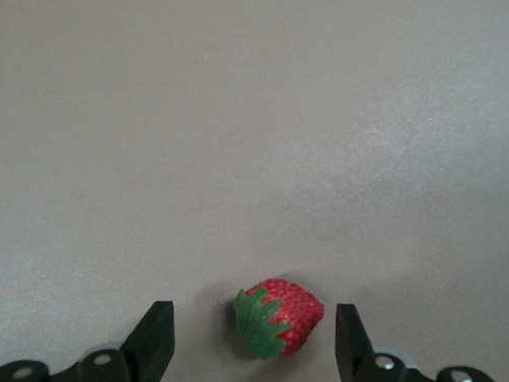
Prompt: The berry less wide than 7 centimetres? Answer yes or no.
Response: Yes

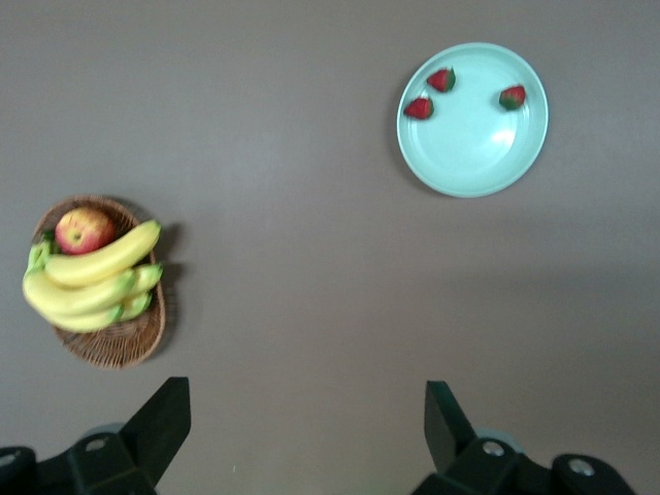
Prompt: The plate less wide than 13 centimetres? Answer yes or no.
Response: No

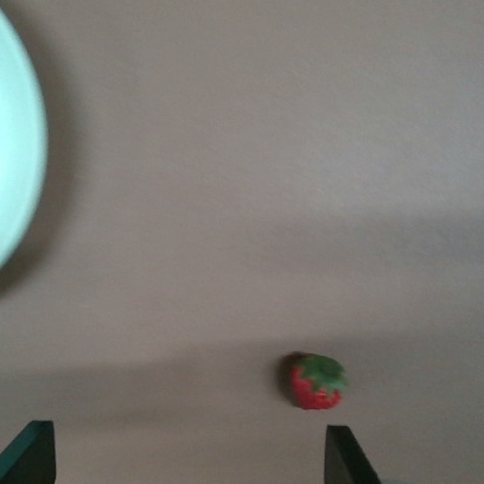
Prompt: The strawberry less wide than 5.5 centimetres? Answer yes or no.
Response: Yes

